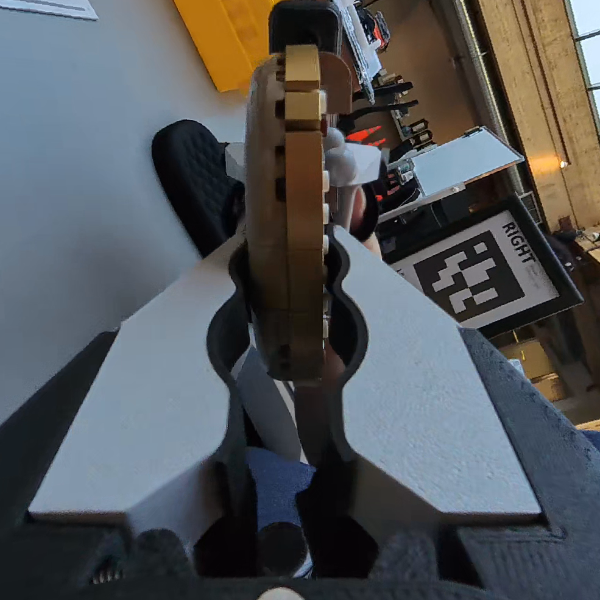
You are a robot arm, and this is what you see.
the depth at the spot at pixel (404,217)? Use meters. It's about 3.305 meters away.
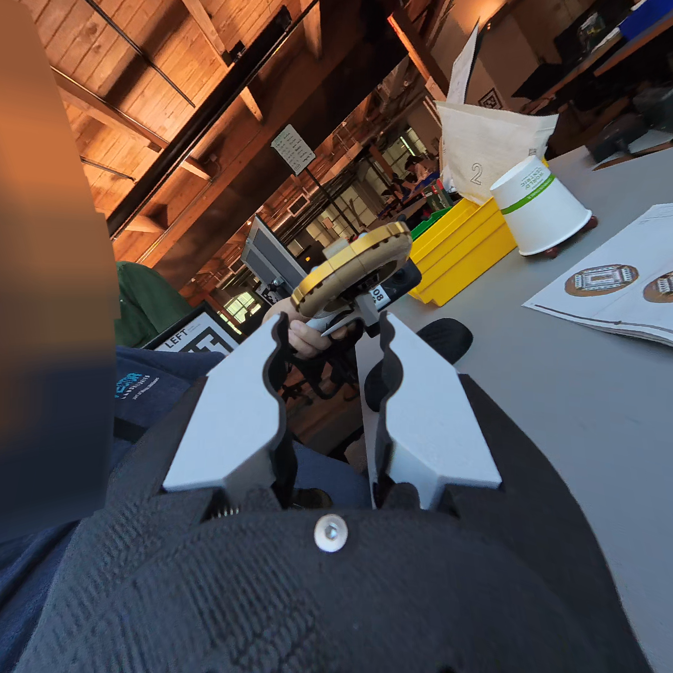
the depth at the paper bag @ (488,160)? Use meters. It's about 0.525 meters away.
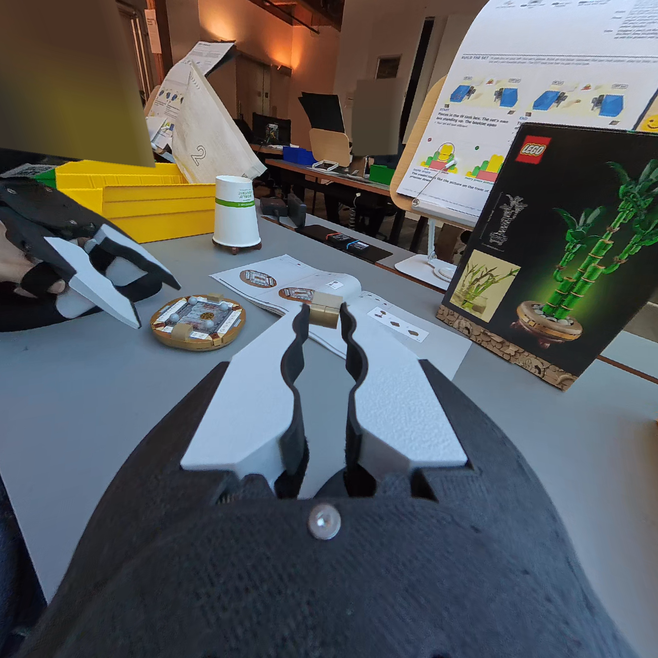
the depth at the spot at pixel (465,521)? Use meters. It's about 0.050 meters away.
